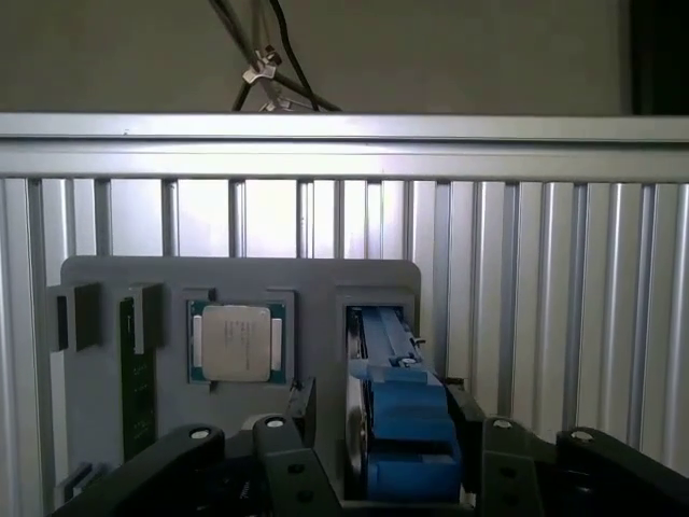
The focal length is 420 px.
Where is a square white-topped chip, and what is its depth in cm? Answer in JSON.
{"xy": [235, 331], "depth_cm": 22.6}
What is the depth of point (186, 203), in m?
0.24
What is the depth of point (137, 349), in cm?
21.8
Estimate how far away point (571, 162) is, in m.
0.24
